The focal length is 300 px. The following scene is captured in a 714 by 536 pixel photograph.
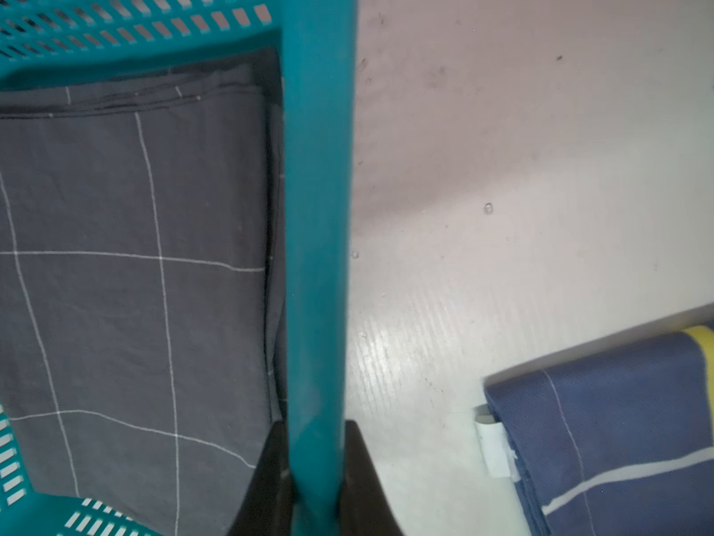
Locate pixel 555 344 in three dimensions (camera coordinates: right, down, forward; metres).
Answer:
(0.117, 0.042, 0.194)

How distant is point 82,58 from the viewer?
145 mm

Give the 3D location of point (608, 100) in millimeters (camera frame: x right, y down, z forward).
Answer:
(126, -79, 168)

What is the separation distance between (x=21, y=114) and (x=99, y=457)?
0.647 ft

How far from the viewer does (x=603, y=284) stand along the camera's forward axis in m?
0.186

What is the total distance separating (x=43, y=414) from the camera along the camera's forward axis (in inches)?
6.84

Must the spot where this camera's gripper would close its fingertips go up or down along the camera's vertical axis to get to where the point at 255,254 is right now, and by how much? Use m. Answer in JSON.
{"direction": "up", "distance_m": 0.057}

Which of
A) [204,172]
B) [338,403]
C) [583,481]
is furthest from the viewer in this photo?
[583,481]

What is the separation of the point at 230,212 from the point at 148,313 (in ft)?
0.255

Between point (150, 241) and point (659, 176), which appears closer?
point (150, 241)

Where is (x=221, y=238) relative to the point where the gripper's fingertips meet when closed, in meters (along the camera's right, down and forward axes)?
(-0.058, -0.065, 0.049)

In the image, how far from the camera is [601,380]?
0.186 m

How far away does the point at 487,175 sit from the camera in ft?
0.576

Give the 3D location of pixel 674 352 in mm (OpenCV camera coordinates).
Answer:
(167, 42, 181)

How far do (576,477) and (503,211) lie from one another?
0.157 m

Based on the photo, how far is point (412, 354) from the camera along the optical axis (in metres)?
0.199

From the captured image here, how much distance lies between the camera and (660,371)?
0.601ft

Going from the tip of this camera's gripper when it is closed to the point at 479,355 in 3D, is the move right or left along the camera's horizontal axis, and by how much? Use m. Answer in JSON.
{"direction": "right", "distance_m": 0.086}

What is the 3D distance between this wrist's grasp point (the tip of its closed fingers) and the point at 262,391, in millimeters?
84

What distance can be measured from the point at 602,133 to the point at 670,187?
0.144 ft

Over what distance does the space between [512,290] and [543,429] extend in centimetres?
7.9

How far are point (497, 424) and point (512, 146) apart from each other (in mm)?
155

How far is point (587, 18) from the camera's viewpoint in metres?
0.161

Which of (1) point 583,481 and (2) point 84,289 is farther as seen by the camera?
(1) point 583,481

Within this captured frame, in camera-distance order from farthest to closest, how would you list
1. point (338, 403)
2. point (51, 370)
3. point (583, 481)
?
point (583, 481), point (51, 370), point (338, 403)

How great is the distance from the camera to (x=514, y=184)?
0.176 m

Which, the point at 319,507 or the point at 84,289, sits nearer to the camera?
the point at 319,507
